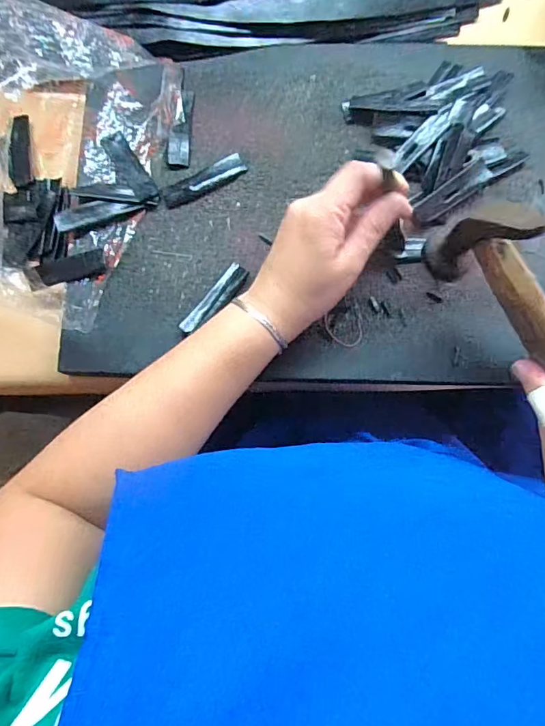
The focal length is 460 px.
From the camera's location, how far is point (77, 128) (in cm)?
40.5

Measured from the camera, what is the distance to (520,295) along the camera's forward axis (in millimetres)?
302

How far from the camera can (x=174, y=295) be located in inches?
14.76

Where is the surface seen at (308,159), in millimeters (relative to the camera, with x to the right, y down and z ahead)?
(30, -172, 391)

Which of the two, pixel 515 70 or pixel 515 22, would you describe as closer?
pixel 515 70

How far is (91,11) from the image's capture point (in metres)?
0.390

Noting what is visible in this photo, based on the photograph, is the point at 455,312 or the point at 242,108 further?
the point at 242,108

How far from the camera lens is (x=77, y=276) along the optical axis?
1.238 ft

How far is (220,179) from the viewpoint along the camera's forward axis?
1.280 ft

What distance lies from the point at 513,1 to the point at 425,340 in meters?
0.343

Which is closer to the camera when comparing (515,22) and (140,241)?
(140,241)

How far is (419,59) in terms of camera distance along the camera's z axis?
40.5cm

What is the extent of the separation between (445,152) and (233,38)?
0.206 metres

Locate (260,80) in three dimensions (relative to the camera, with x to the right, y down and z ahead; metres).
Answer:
(-0.010, -0.246, 0.404)

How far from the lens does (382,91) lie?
397 millimetres

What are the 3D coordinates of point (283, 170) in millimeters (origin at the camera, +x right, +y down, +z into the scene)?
(9, -163, 391)

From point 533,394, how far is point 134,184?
344 mm

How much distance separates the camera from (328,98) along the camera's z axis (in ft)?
1.310

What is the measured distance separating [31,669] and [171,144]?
0.370m

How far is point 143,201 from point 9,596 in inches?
11.58

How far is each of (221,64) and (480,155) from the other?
23.4 centimetres
